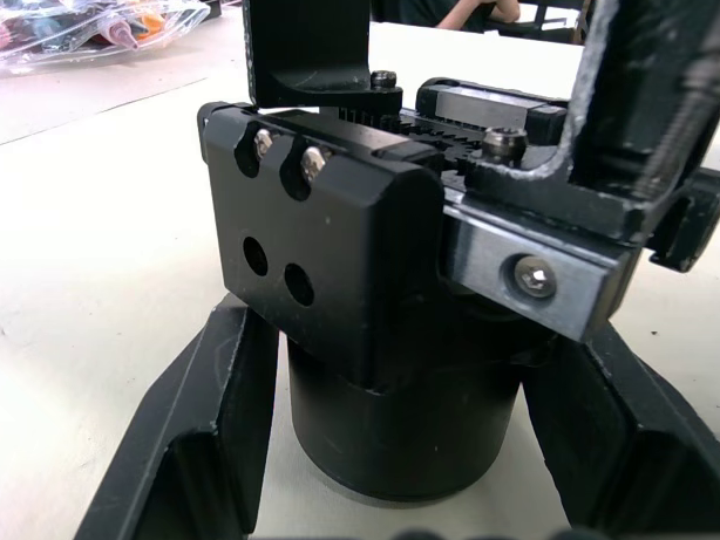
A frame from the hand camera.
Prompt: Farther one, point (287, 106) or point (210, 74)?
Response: Point (210, 74).

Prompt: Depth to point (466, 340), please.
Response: 65 millimetres.

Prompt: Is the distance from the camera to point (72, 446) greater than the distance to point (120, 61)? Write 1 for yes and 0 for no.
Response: 0

